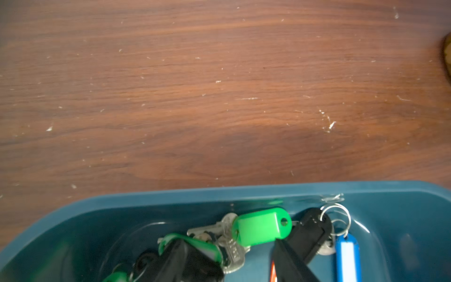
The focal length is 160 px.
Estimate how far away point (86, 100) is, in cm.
14.3
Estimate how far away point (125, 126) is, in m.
0.141
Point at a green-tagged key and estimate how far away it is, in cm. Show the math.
Location: (262, 226)
Endpoints: (231, 233), (291, 220)
Apparent size = sqrt((291 - 231)**2 + (233 - 220)**2) = 61 px
Actual size ~ 4.9 cm
Depth = focal length * actual size / apparent size = 160 * 4.9 / 61 = 12.9 cm
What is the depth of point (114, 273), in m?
0.108
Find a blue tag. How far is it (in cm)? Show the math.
Location: (346, 245)
Endpoints: (336, 258), (359, 257)
Apparent size = sqrt((359 - 336)**2 + (258 - 257)**2) = 23 px
Actual size ~ 1.9 cm
Depth = focal length * actual size / apparent size = 160 * 1.9 / 23 = 13.2 cm
